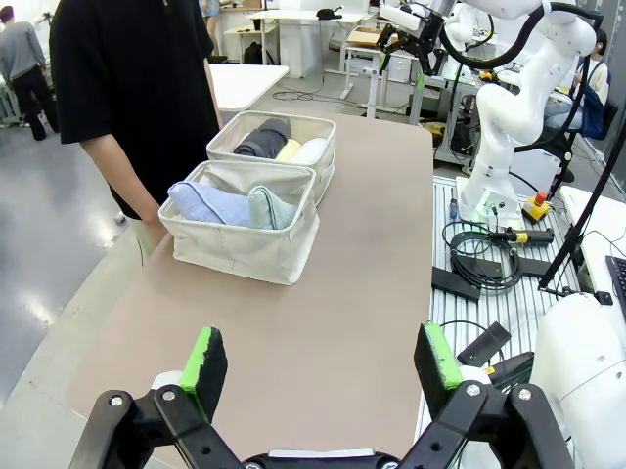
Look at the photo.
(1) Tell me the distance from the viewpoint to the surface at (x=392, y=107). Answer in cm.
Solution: 358.1 centimeters
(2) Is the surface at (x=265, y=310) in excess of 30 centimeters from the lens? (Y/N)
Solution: Y
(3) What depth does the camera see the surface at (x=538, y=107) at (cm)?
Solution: 75.4 centimeters
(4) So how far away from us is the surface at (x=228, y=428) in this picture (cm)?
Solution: 48.2 centimeters
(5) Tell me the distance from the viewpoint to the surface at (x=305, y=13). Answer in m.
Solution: 3.551 meters
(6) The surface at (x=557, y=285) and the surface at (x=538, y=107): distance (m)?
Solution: 0.503 meters
